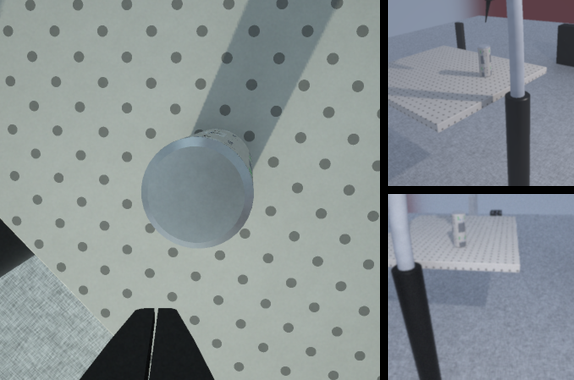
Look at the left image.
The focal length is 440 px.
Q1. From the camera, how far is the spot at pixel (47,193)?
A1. 14.0 in

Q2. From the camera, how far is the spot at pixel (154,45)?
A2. 12.8 in

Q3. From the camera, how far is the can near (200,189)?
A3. 7.9 in

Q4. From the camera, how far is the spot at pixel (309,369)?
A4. 13.8 in

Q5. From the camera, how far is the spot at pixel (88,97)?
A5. 13.3 in

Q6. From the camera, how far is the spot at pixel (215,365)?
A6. 14.2 in

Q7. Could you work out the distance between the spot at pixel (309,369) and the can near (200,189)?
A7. 8.9 in

